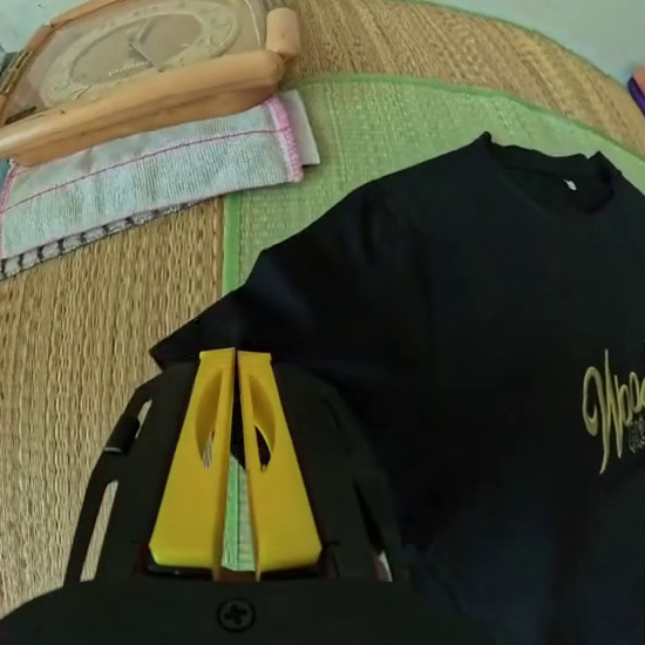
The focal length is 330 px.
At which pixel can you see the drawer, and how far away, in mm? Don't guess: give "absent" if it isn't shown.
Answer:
absent
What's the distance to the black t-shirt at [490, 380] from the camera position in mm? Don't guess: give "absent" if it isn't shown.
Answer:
330 millimeters
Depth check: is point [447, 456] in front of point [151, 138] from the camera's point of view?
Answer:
yes
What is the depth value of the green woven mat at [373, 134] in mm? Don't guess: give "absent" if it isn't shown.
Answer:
415 millimeters
